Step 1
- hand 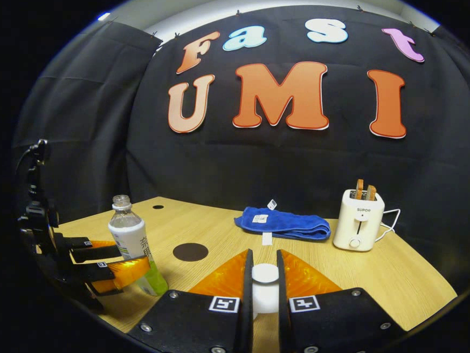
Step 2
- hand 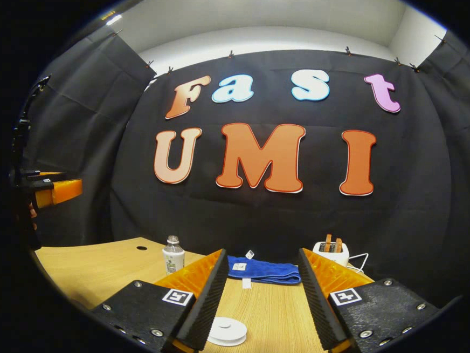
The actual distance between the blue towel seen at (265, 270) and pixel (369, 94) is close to 99.7 centimetres.
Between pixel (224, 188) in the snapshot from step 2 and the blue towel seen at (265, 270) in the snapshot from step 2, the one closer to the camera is the blue towel seen at (265, 270) in the snapshot from step 2.
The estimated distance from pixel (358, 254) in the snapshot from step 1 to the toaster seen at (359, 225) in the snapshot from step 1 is 9.7 centimetres.
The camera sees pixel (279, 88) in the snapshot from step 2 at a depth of 73.4 centimetres.
